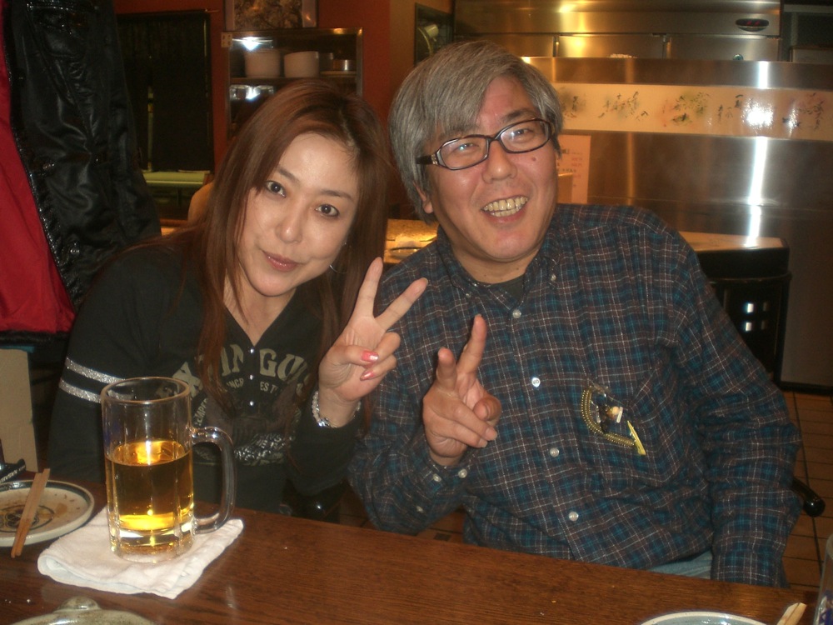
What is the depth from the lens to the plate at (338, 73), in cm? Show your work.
Opposite edges: (320, 73), (356, 75)
Real span across the view ≈ 18.1 cm
Span in pixels = √((356 - 320)² + (75 - 73)²) = 36 px
Focal length ≈ 910 px
Depth = focal length · real span / span in pixels = 910 · 18.1 / 36 = 457.5 cm
